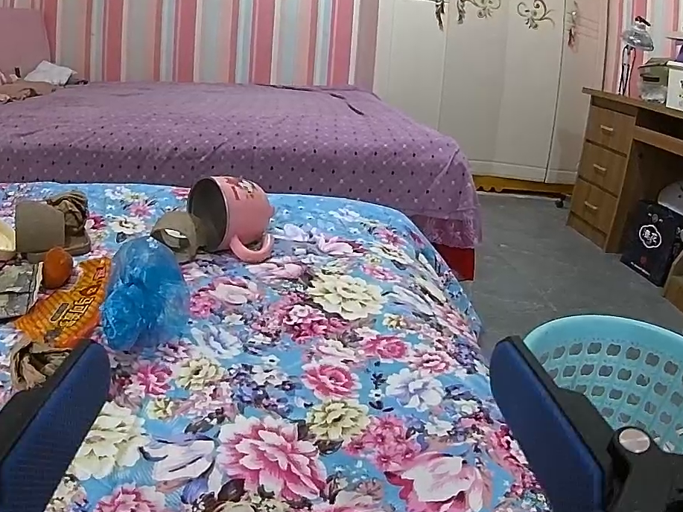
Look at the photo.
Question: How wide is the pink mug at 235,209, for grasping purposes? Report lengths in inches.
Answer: 3.0 inches.

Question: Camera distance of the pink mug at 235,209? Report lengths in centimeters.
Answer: 45.5 centimeters.

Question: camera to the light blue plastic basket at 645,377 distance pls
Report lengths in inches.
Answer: 13.3 inches.

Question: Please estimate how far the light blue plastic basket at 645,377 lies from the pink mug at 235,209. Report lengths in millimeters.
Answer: 455 millimeters.

